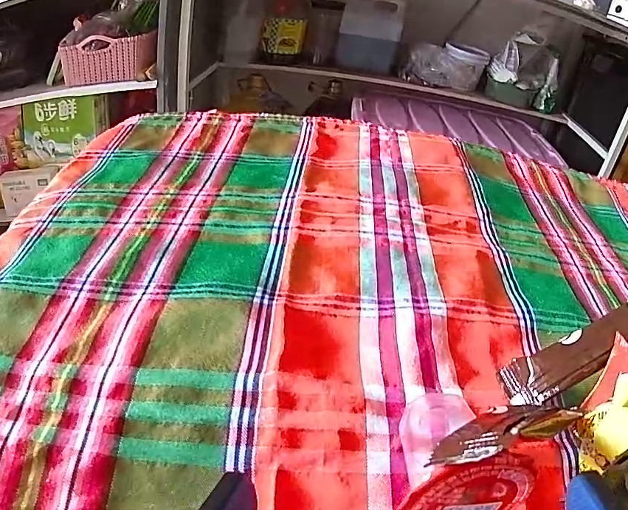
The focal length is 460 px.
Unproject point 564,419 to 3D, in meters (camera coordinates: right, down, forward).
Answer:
(0.081, 0.052, 0.125)

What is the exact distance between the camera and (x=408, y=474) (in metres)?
0.15

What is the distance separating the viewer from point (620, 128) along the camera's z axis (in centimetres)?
88.2

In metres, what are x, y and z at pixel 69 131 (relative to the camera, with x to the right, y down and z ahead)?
(-0.608, -0.328, 0.982)

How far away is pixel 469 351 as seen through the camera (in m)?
0.20

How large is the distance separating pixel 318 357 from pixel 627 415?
0.408 ft

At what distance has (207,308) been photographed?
20.9cm

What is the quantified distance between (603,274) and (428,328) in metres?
0.16

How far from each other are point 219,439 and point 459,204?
9.27 inches

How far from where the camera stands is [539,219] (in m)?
0.32

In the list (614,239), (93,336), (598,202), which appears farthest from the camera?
(598,202)

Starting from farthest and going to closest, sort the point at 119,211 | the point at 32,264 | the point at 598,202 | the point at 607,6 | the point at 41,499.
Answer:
the point at 607,6 > the point at 598,202 > the point at 119,211 > the point at 32,264 > the point at 41,499

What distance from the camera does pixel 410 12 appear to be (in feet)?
3.80

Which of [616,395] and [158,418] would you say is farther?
[158,418]

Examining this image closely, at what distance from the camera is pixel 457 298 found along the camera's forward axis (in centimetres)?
22.7

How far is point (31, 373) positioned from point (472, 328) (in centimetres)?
21.0

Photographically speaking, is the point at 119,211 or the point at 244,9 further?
the point at 244,9

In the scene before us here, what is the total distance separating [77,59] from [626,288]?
1030 mm

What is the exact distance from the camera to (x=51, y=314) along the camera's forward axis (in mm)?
201

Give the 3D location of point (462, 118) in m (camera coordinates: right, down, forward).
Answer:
(0.376, -0.381, 1.145)

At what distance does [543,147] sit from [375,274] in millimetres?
1058

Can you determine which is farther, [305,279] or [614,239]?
[614,239]

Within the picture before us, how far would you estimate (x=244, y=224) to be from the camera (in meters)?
0.27
